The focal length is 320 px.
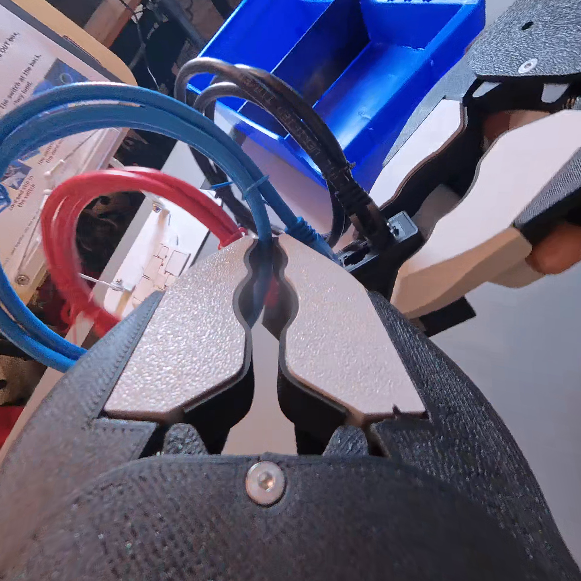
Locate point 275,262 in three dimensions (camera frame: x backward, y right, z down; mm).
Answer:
(-123, -6, -12)

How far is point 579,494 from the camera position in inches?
7.62

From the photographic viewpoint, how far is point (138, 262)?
1.582 feet

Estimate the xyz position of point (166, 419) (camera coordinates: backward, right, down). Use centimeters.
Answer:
(-6.4, -2.4, 2.4)

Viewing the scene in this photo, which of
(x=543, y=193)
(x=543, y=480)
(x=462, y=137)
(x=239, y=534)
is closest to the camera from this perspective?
(x=239, y=534)

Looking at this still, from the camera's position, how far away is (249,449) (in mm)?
296

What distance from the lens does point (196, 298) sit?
0.300 ft

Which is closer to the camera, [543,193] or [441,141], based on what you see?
[543,193]

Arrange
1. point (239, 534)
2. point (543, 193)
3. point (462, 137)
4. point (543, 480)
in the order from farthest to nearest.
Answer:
point (543, 480) → point (462, 137) → point (543, 193) → point (239, 534)

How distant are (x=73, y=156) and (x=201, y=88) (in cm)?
20.8

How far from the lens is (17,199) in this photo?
294 mm

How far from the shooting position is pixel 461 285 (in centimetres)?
12.2

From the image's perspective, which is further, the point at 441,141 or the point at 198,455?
the point at 441,141

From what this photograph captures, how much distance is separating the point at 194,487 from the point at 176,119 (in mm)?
102

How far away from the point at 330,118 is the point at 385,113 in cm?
11.4

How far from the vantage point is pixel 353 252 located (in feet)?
0.490

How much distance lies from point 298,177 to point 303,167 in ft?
0.230

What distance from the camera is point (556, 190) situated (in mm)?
100

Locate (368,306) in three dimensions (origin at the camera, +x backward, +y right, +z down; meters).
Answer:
(-0.093, 0.021, 0.004)

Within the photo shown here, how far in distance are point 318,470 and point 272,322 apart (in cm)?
9.1

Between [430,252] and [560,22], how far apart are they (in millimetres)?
94

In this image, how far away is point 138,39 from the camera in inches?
63.77
